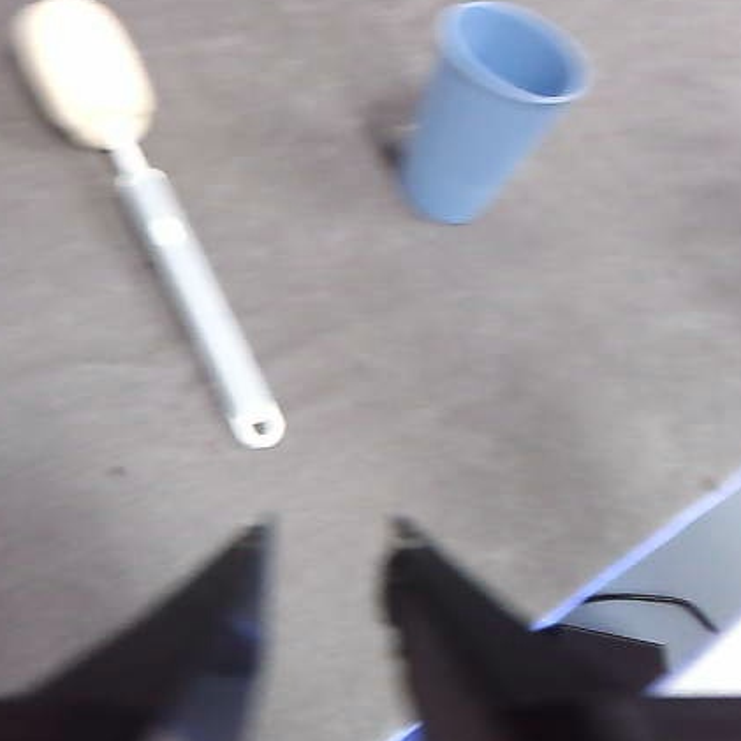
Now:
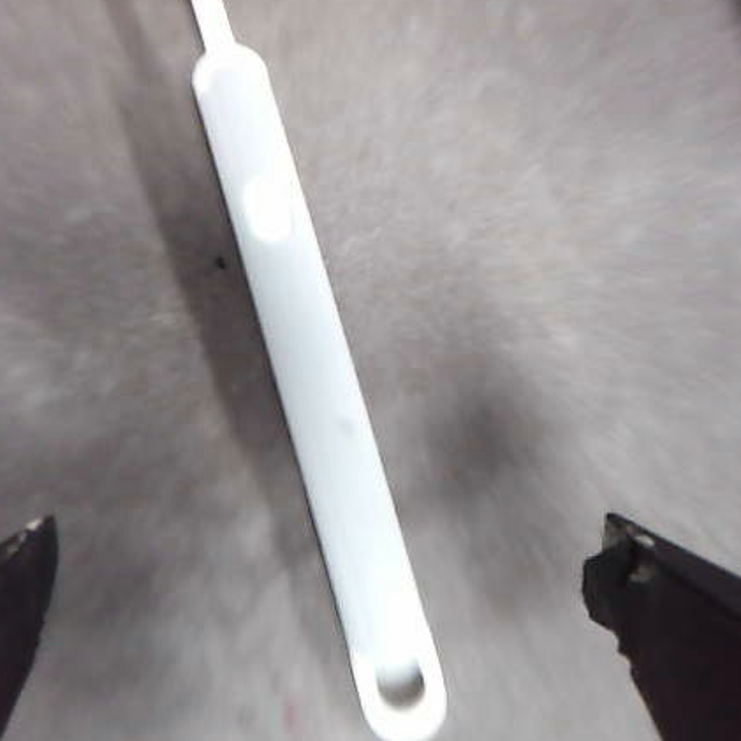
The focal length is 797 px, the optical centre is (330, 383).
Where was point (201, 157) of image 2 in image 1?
[132, 219]
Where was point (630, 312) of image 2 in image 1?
[351, 283]
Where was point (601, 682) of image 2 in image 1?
[355, 430]
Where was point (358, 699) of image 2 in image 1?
[241, 438]
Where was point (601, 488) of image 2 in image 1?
[345, 353]
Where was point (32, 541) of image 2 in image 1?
on the gripper
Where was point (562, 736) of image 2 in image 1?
[339, 451]
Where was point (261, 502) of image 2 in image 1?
[182, 360]
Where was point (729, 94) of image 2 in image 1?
[387, 196]
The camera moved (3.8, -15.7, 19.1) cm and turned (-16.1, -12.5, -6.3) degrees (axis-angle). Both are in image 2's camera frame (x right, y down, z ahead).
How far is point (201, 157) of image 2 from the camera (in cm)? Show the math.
In image 1: (132, 219)
Lens distortion: small
Without the rotation = (132, 219) rotated by (16.1, 12.5, 6.3) degrees = (333, -41)
Disparity in y = -41 − 157 = -198 px
Pixels from centre = -41 − 383 = -424 px
Depth = (focal length × move down − pixels from centre × move ahead) / disparity = (797 × (-15.7) − (-424) × 19.1) / (-198) = (-12512.9 − (-8098.4)) / (-198) = -4414.5 / (-198) = 22.3 cm
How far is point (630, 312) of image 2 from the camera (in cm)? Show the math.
In image 1: (351, 283)
Lens distortion: small
Without the rotation = (351, 283) rotated by (16.1, 12.5, 6.3) degrees = (564, 46)
Disparity in y = 46 − 312 = -266 px
Pixels from centre = 46 − 383 = -337 px
Depth = (focal length × move down − pixels from centre × move ahead) / disparity = (797 × (-15.7) − (-337) × 19.1) / (-266) = (-12512.9 − (-6436.7)) / (-266) = -6076.2 / (-266) = 22.8 cm
